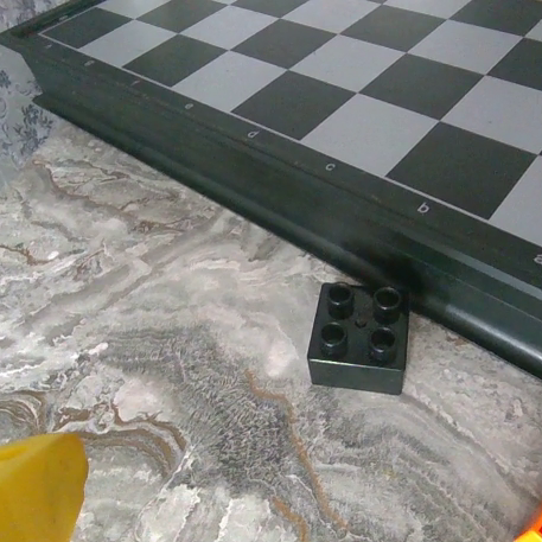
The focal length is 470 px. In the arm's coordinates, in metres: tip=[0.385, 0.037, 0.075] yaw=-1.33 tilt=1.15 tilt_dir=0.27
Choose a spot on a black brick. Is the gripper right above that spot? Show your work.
Black brick: pixel (359, 338)
Spot straight below the gripper: (329, 528)
Gap right in the picture ≈ 0.011 m
Gap up in the picture ≈ 0.054 m
Picture right, in the arm's axes = (cos(yaw), sin(yaw)) = (cos(-1.33), sin(-1.33)) = (0.238, -0.971)
Picture up, in the arm's axes = (-sin(yaw), cos(yaw)) = (0.971, 0.238)
Move = gap right * picture right + gap up * picture up = 0.011 * (0.238, -0.971) + 0.054 * (0.971, 0.238) = (0.055, 0.002) m
New position = tip + move = (0.385, 0.037) + (0.055, 0.002) = (0.440, 0.039) m
Length of the move = sqrt(0.055^2 + 0.002^2) = 0.055 m
Lined up (within 0.02 m)? 0.055 >= 0.02, so no
